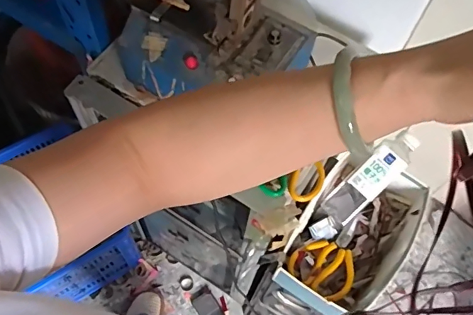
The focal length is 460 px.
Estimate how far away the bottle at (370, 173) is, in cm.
85.8
